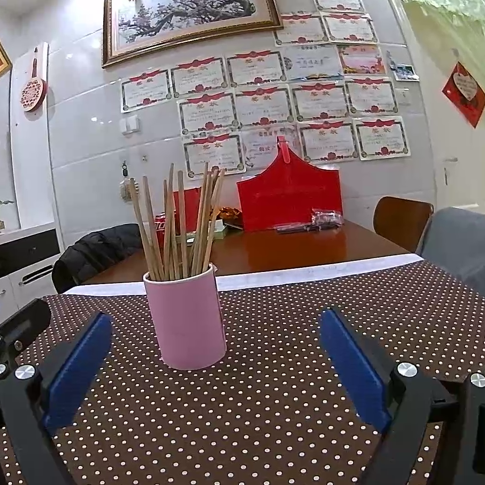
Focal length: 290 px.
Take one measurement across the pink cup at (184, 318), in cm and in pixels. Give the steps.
Actual size ≈ 7.5 cm
Edge pixels: (154, 323), (221, 313)
Size in pixels = sqrt((221 - 154)^2 + (323 - 313)^2) = 68 px
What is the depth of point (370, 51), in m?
1.09
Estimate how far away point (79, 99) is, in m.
1.38
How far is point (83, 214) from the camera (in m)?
1.49
